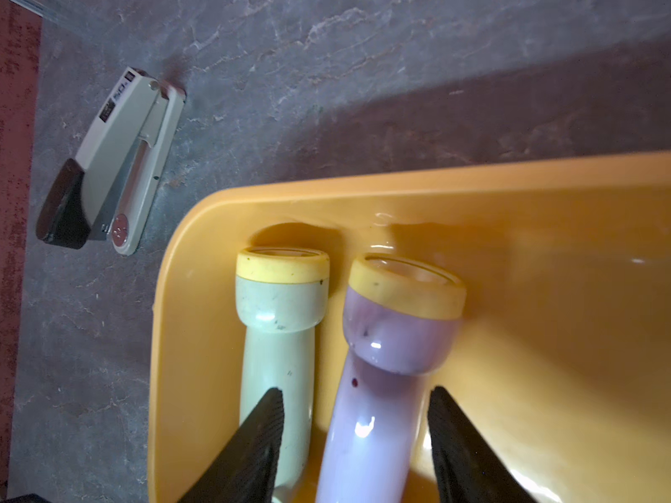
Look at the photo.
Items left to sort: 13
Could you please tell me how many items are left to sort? There are 13 items left to sort.
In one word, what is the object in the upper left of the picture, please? Stapler
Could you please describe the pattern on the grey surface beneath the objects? Marbled, with pale veins
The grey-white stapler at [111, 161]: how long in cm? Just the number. 14.2
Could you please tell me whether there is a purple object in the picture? Yes, there is.
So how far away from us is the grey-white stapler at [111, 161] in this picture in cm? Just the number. 22.1
